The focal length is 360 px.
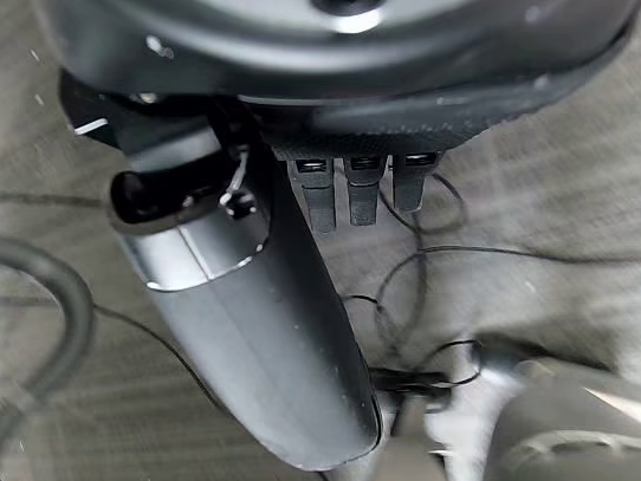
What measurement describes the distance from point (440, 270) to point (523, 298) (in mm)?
129

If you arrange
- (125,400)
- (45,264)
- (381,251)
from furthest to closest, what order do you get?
(125,400) > (381,251) > (45,264)

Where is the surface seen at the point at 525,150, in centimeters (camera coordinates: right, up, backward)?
(31.0, 13.5, -54.5)

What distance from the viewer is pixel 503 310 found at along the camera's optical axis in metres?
0.561

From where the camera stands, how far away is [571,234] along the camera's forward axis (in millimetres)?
528

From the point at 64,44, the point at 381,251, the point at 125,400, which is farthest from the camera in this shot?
the point at 125,400

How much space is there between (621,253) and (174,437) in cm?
91.5

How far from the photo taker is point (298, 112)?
0.067 metres

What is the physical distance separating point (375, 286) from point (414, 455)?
0.880 ft

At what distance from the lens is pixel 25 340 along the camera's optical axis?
3.176 feet

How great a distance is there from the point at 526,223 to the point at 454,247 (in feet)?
0.357

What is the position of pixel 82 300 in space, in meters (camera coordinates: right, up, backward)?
(-0.347, -0.088, -0.515)

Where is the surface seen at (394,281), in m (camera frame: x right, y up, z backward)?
(0.129, -0.072, -0.616)

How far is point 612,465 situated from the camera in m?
0.213

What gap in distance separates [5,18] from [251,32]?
142.0 centimetres

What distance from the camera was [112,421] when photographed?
853 millimetres

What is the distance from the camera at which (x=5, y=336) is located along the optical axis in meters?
1.002

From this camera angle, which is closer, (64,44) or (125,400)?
(64,44)

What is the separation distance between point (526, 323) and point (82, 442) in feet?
3.511

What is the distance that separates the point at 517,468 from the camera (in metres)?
0.240

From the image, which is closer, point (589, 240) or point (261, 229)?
point (261, 229)

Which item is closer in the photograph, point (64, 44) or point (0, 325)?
point (64, 44)

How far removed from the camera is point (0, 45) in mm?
1011
